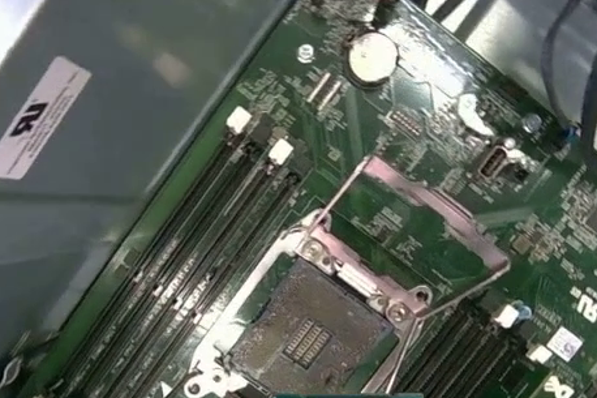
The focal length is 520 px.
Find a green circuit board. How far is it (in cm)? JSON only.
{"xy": [447, 184], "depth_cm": 22.6}
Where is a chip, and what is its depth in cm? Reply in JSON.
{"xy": [314, 330], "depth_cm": 22.8}
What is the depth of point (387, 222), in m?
0.227
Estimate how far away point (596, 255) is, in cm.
23.0
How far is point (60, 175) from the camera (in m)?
0.139
